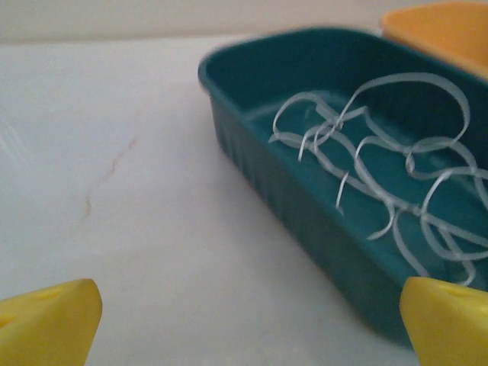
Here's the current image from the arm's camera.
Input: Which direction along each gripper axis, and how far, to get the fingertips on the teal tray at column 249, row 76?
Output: Right: 0.001 m, up: 0.043 m, forward: 0.195 m
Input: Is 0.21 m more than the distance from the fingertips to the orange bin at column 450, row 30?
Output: No
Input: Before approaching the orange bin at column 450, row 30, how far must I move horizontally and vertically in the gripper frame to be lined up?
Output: Right: 0.227 m, up: 0.081 m
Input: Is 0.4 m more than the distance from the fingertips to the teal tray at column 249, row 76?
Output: Yes
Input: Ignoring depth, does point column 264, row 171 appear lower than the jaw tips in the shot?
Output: No
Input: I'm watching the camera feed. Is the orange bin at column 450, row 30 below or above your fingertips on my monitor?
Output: Above
